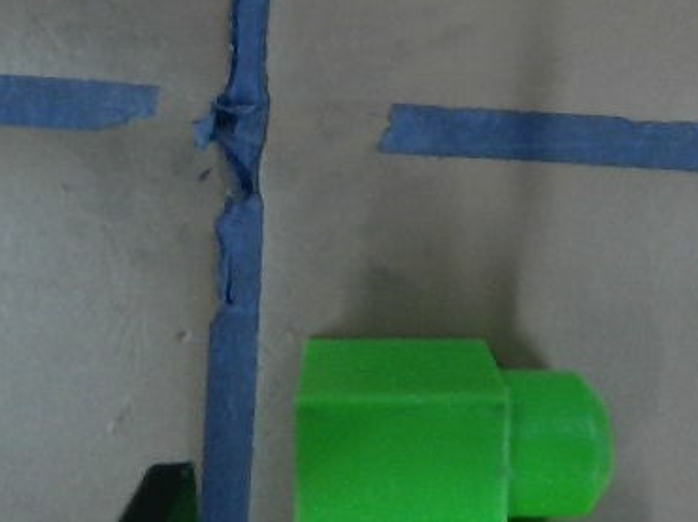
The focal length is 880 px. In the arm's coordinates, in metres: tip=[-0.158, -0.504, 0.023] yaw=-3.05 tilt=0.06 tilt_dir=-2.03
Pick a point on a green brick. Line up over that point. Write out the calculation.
Green brick: pixel (417, 473)
Spot straight below the gripper: (458, 479)
Offset right in the image: about -0.008 m
Offset up in the image: about 0.004 m
Image right, in the arm's axes = (cos(yaw), sin(yaw)) = (cos(-3.05), sin(-3.05)) = (-0.996, -0.091)
Image up, in the arm's axes = (-sin(yaw), cos(yaw)) = (0.091, -0.996)
Move = offset right * image right + offset up * image up = -0.008 * (-0.996, -0.091) + 0.004 * (0.091, -0.996) = (0.008, -0.003) m
Goal = tip + move = (-0.158, -0.504) + (0.008, -0.003) = (-0.150, -0.507) m
Length of the move = sqrt(0.008^2 + (-0.003)^2) = 0.009 m
Lined up before moving (within 0.02 m)? 0.009 < 0.02, so yes
